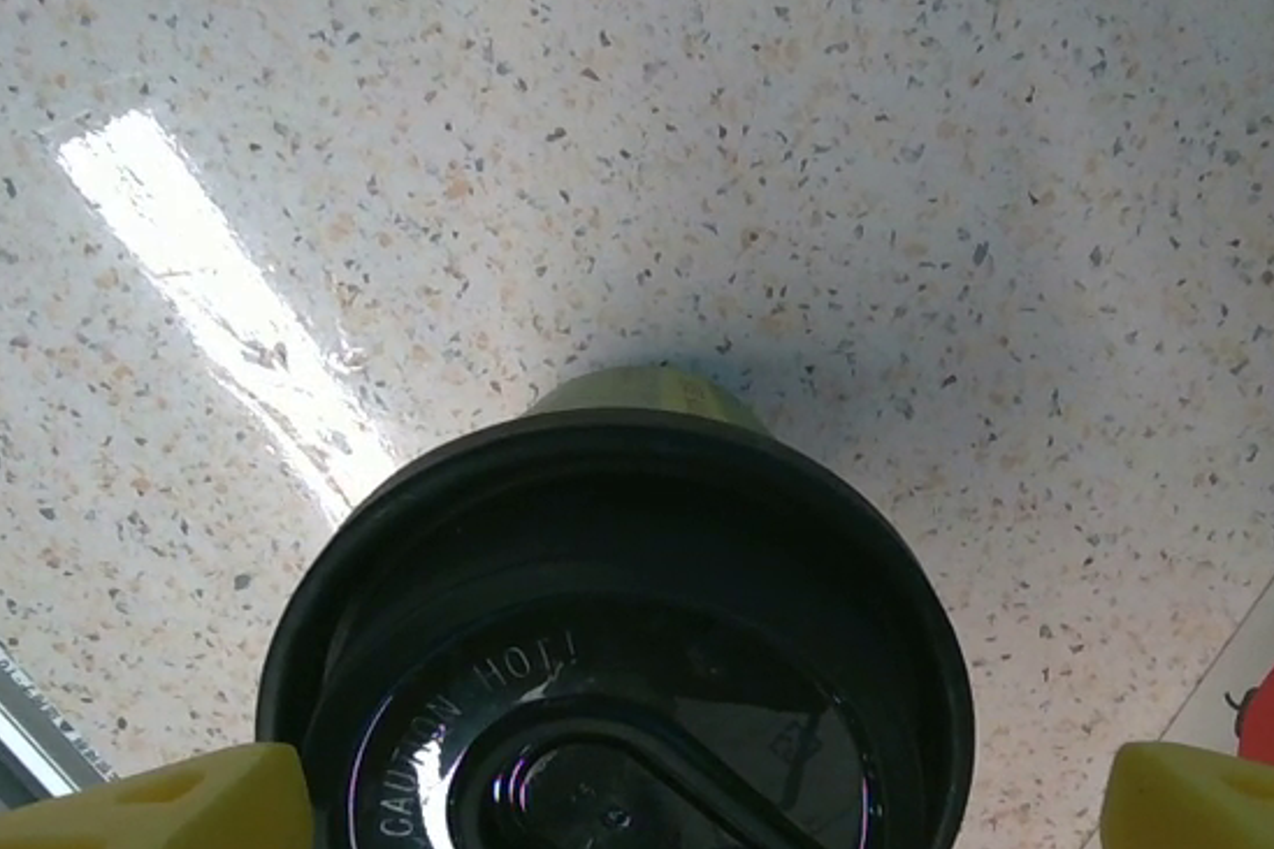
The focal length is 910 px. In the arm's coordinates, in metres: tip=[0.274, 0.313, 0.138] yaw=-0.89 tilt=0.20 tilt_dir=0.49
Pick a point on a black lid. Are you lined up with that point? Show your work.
Black lid: at (618, 690)
Going straight down, the gripper lands at: (702, 768)
Error right in the picture ≈ -0.009 m
Error up in the picture ≈ 0.008 m
Picture right, in the arm's axes = (cos(yaw), sin(yaw)) = (cos(-0.89), sin(-0.89)) = (0.629, -0.777)
Picture up, in the arm's axes = (-sin(yaw), cos(yaw)) = (0.777, 0.629)
Move = error right · picture right + error up · picture up = -0.009 · (0.629, -0.777) + 0.008 · (0.777, 0.629) = (0.001, 0.012) m
Target = tip + move = (0.274, 0.313) + (0.001, 0.012) = (0.275, 0.325) m
Distance to move = √(0.001² + 0.012²) = 0.012 m
Lined up (within 0.02 m)? 0.012 < 0.02, so yes
